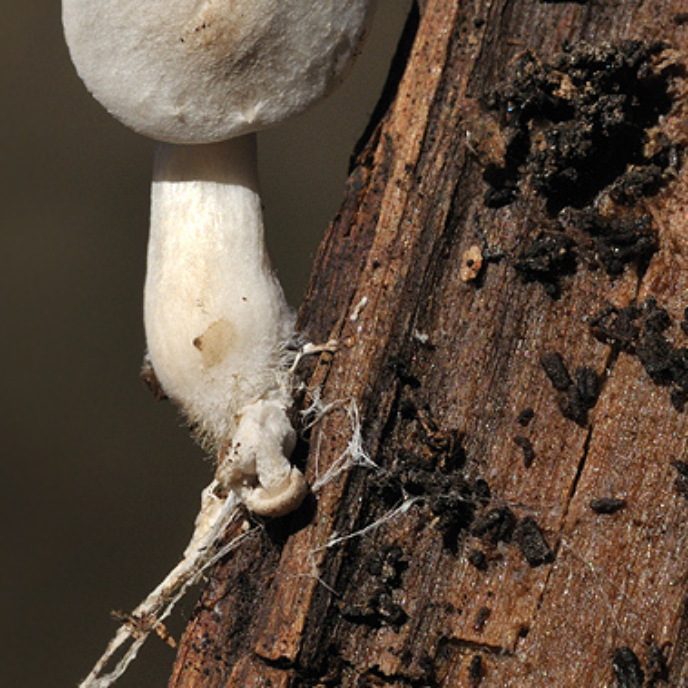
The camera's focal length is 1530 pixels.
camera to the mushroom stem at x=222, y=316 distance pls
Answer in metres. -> 0.100 m
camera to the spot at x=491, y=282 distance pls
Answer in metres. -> 0.099 m
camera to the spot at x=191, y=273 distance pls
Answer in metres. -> 0.101 m
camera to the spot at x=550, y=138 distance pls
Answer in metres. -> 0.097 m
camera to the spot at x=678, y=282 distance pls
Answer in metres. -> 0.098 m
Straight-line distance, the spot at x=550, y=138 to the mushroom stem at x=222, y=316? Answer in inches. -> 0.9 in
